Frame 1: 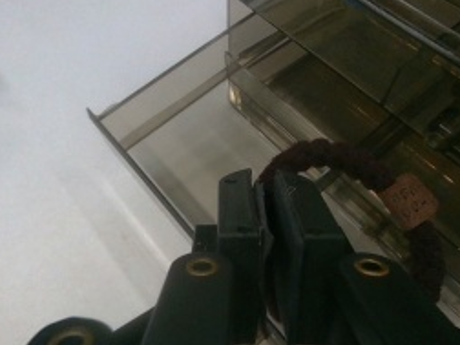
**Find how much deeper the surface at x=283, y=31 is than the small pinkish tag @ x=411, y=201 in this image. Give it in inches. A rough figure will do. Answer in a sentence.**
That's about 3 inches.

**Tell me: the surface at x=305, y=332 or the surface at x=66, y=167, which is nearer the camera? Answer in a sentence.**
Pretty sure it's the surface at x=305, y=332.

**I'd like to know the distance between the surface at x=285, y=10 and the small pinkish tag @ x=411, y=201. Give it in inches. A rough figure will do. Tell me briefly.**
Roughly 4 inches.

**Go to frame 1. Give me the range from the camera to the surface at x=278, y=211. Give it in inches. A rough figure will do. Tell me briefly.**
3 inches.

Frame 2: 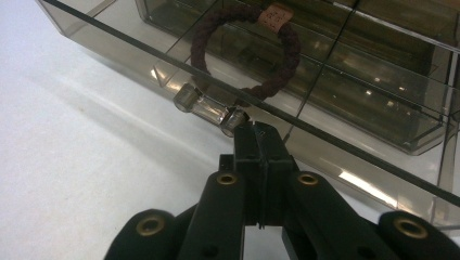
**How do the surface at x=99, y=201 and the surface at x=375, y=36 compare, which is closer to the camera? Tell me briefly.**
Closer: the surface at x=99, y=201

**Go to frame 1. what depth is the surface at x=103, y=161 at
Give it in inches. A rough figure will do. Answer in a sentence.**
It's roughly 8 inches from the lens.

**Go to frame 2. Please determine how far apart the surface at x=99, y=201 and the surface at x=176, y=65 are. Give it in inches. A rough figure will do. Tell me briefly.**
roughly 3 inches

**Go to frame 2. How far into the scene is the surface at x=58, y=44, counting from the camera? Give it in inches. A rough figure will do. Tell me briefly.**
About 7 inches.

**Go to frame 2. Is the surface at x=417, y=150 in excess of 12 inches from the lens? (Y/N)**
N

